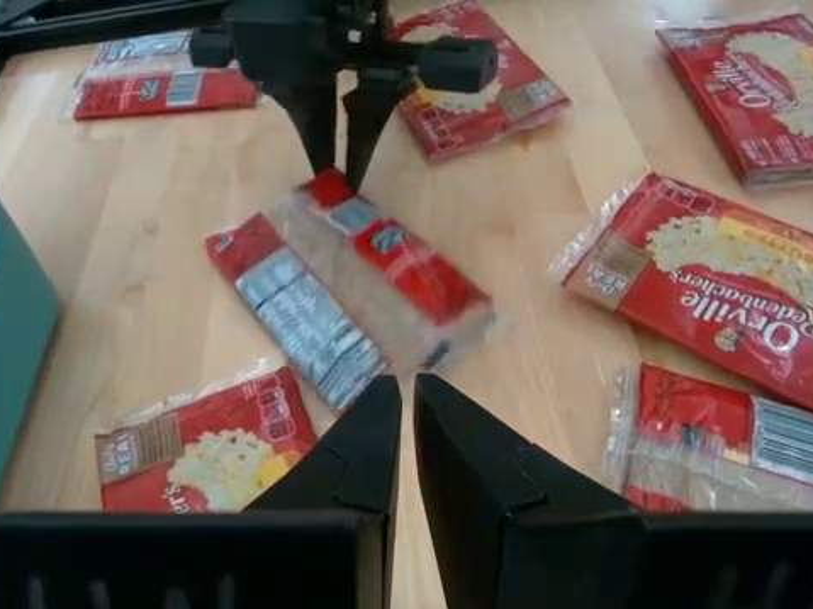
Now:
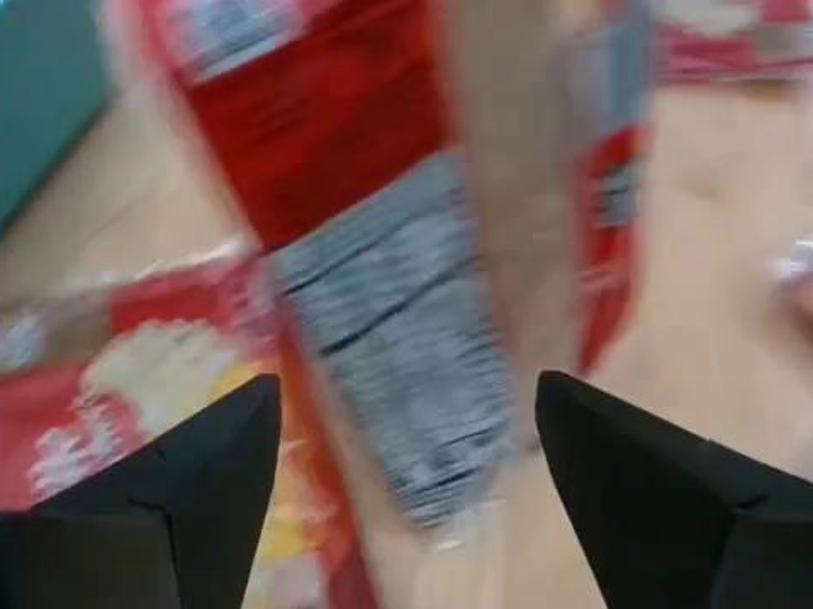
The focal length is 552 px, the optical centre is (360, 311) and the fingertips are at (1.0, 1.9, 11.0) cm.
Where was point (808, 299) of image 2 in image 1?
[578, 284]
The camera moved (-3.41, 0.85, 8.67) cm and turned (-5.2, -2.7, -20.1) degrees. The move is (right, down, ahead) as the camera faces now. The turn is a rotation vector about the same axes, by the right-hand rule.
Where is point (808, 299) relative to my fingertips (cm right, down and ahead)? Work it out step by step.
In image 1: (578, 284)
Lens distortion: small
Without the rotation = (578, 284) rotated by (5.2, 2.7, 20.1) degrees = (613, 317)
Shift in x = 613 - 808 = -195 px
Pixels from centre = 613 - 360 = 253 px
Depth = (focal length * move right - pixels from centre * move ahead) / shift = (552 * (-3.41) - 253 * 8.67) / (-195) = (-1882.32 - 2193.51) / (-195) = -4075.83 / (-195) = 20.9 cm
Right of the camera: about 17.2 cm
Down from the camera: about -0.5 cm
From the fingertips = (right, down, depth) - fingertips = (17.2, -0.5, 20.9) - (1.0, 1.9, 11.0) = (16.2, -2.4, 9.9) cm
Would the fingertips close on that exact spot? no
